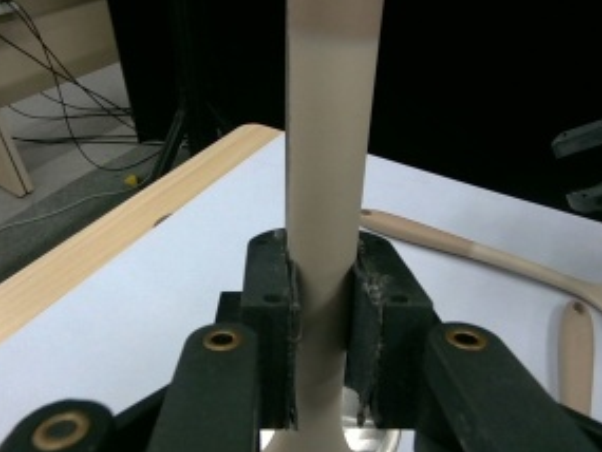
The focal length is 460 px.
### Estimate depth: pixel x=17, y=277.
0.447 meters

### What's the depth of pixel x=550, y=370 in this frame?
0.356 meters

### Pixel x=77, y=68 vs pixel x=201, y=387: is the first one nearer the camera? Answer yes or no.
No

### Give the depth of pixel x=36, y=237 relative to the camera.
1.503 meters

### distance from camera to pixel x=43, y=108?
2.159 meters

### For the log: distance between pixel x=43, y=108 and pixel x=201, y=387?
2.506 meters

